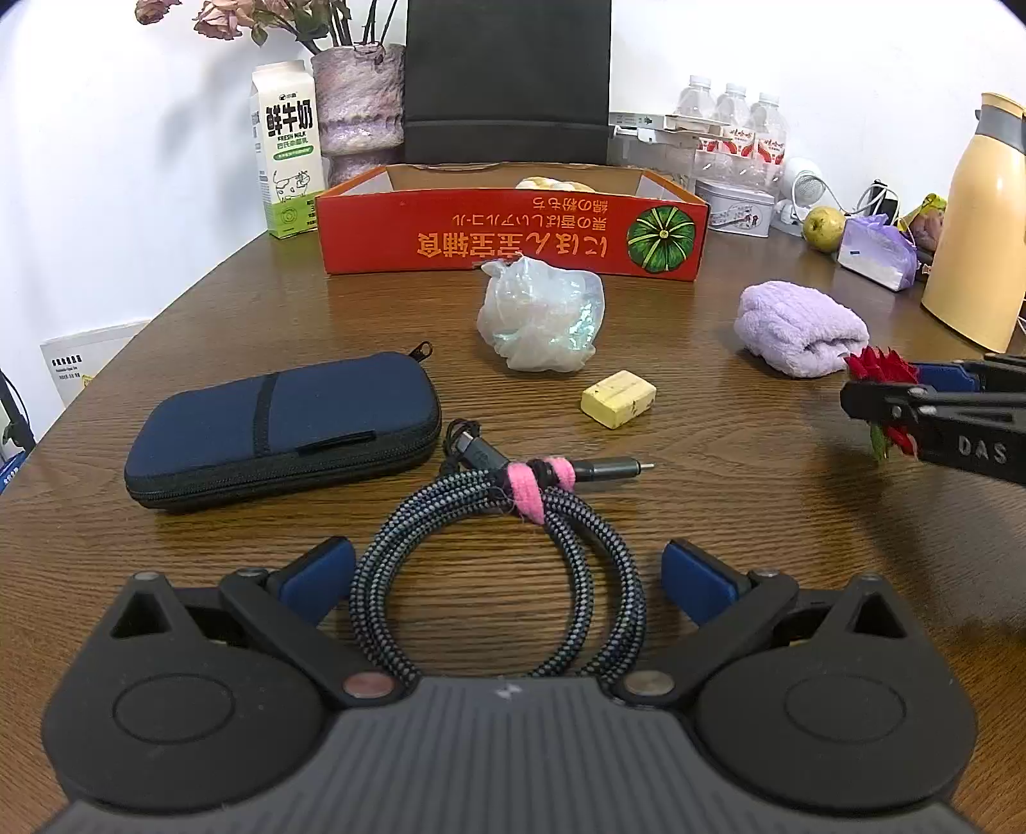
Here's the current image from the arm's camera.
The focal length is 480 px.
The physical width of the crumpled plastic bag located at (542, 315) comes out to 5.9 cm.
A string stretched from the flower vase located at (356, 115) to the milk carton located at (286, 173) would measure 11.1 cm.
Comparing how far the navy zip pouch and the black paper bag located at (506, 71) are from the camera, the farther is the black paper bag.
